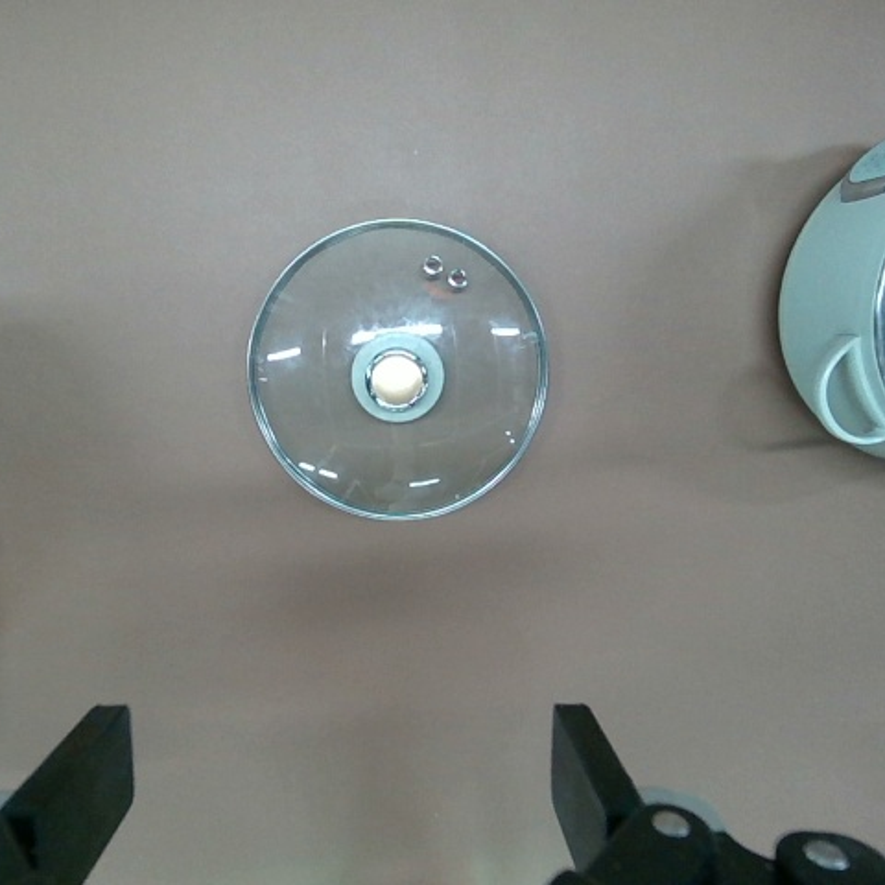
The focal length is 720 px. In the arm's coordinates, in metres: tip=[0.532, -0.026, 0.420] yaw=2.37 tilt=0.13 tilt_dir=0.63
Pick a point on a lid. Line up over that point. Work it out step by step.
Lid: pixel (397, 349)
Spot straight below the gripper: (387, 418)
Gap right in the picture ≈ 0.009 m
Gap up in the picture ≈ 0.053 m
Picture right, in the arm's axes = (cos(yaw), sin(yaw)) = (cos(2.37), sin(2.37)) = (-0.717, 0.697)
Picture up, in the arm's axes = (-sin(yaw), cos(yaw)) = (-0.697, -0.717)
Move = gap right × picture right + gap up × picture up = 0.009 × (-0.717, 0.697) + 0.053 × (-0.697, -0.717) = (-0.043, -0.032) m
Target = tip + move = (0.532, -0.026) + (-0.043, -0.032) = (0.489, -0.058) m
Length of the move = √((-0.043)² + (-0.032)²) = 0.054 m
Lined up to begin with (within 0.02 m)? 0.054 ≥ 0.02, so no
